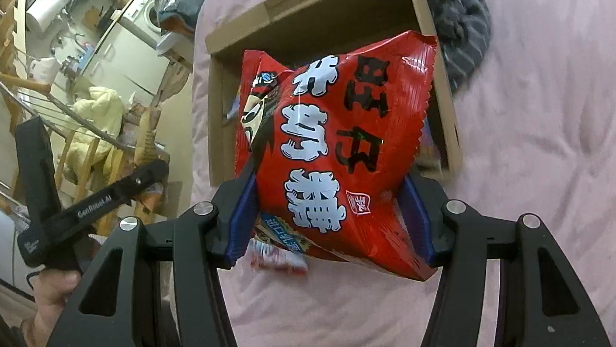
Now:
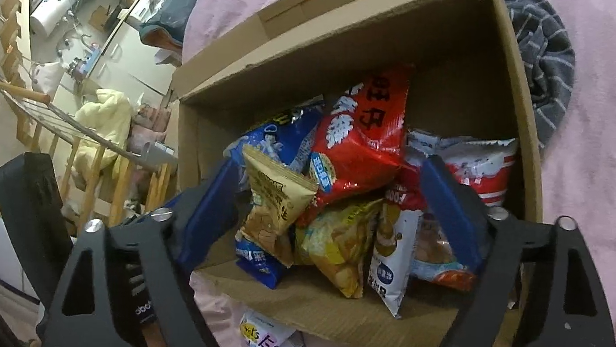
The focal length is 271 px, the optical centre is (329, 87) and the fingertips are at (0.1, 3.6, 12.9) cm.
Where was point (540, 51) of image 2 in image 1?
[459, 15]
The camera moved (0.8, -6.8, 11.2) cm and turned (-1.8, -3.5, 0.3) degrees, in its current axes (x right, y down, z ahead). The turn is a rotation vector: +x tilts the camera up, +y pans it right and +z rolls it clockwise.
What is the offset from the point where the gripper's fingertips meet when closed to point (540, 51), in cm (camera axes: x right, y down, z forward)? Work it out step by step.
Same point in image 1: (459, 15)
Lens distortion: too large to triangulate
Estimated depth ~ 15.9 cm
Right of the camera ~ 16.1 cm
Down from the camera ~ -2.7 cm
Offset = (right, down, depth) - fingertips = (16.1, -2.7, 15.9) - (0.1, 3.6, 12.9) = (16.0, -6.3, 3.0) cm
Between the fingers? no
